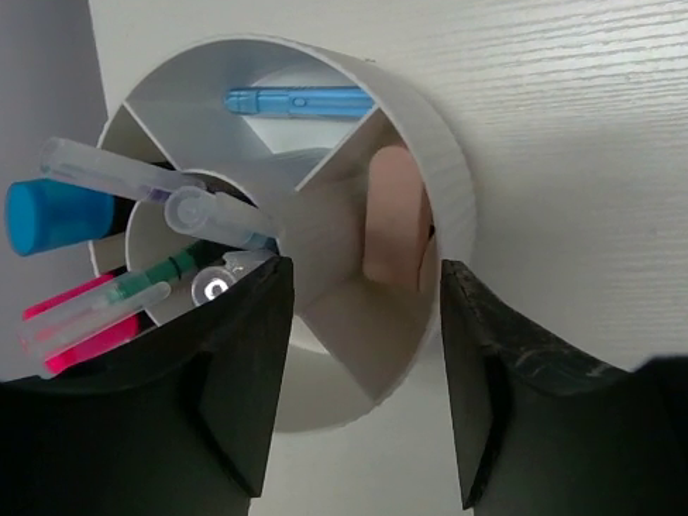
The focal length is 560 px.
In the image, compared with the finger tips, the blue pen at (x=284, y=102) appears higher.
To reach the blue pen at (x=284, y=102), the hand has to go left.
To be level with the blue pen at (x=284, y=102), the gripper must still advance 4 inches.
